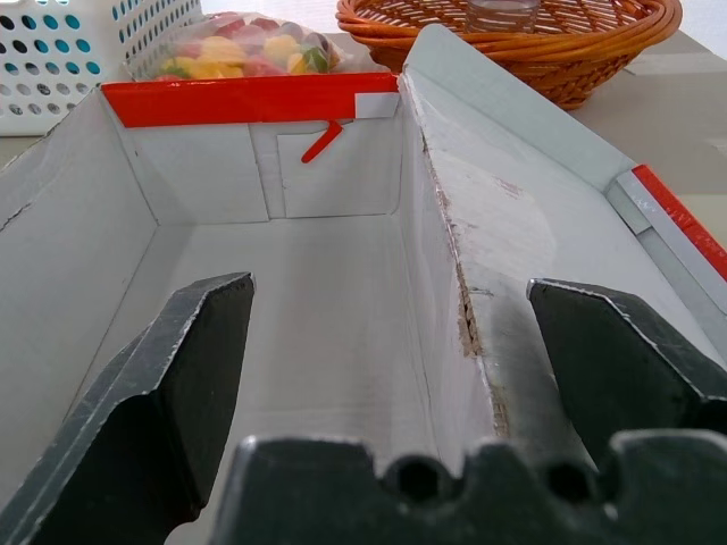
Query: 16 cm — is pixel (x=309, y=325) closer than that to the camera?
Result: no
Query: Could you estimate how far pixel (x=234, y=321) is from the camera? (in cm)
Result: around 8.7 cm
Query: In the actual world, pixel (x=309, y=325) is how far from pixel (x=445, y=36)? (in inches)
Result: around 5.5 in
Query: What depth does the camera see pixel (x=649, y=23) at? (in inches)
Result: around 11.4 in
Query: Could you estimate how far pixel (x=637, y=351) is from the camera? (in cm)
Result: around 6.5 cm
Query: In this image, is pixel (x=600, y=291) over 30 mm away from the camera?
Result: yes
